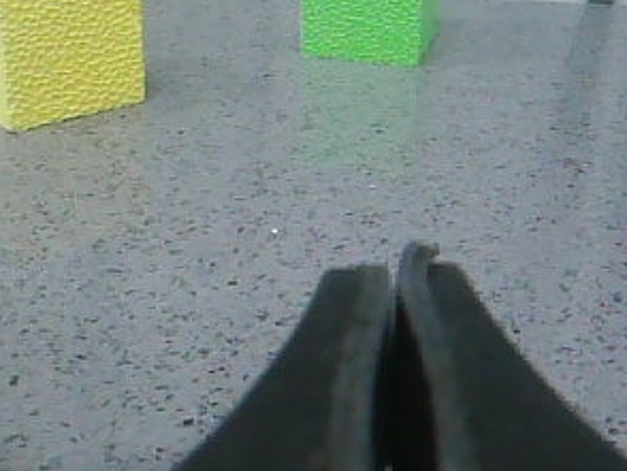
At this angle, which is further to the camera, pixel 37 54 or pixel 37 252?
pixel 37 54

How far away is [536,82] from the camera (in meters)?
0.488

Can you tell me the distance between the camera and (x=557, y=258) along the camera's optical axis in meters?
0.336

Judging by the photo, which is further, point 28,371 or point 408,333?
point 28,371

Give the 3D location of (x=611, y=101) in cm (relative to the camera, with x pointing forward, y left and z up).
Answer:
(46.5, -13.5, 6.0)

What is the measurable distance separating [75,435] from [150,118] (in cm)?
20.4

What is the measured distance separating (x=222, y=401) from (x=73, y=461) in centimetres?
3.8

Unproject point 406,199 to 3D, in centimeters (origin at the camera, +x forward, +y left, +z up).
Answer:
(37.5, -3.3, 1.3)

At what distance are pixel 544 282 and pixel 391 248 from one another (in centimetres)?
5.1

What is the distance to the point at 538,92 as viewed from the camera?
47.6 centimetres

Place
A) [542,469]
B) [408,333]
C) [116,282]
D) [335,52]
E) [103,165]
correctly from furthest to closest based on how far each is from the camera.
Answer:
[335,52] → [103,165] → [116,282] → [408,333] → [542,469]

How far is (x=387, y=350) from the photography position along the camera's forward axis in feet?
0.359

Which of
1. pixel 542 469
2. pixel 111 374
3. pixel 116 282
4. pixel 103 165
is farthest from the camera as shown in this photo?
pixel 103 165

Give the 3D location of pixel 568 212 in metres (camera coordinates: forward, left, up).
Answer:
(0.365, -0.090, 0.008)

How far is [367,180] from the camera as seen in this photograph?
38.9 centimetres

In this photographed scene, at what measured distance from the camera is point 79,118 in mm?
440

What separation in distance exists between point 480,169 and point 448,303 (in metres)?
0.294

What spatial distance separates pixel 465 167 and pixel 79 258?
0.149 meters

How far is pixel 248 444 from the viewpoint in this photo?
3.28 inches

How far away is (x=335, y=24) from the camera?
19.97 inches

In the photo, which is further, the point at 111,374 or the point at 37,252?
the point at 37,252

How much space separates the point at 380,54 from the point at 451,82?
0.139 ft

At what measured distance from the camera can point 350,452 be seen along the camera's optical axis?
3.26 inches
